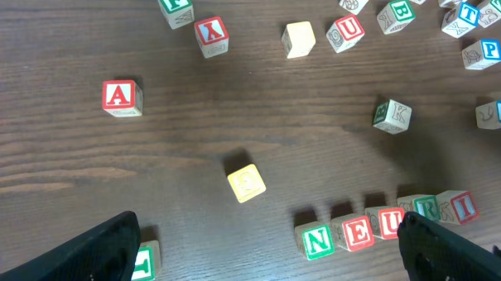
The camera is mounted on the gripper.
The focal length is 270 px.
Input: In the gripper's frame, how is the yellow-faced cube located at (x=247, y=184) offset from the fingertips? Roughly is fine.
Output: 1 inch to the left, then 4 inches down, then 6 inches forward
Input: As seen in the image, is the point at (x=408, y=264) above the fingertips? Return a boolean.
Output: False
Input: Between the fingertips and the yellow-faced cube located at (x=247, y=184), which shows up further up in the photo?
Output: The yellow-faced cube located at (x=247, y=184)
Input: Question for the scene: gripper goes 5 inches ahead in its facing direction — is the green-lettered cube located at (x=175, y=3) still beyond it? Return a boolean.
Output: True
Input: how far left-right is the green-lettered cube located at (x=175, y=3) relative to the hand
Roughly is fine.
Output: 4 inches to the left
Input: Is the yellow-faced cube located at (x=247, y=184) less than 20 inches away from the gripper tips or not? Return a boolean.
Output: True
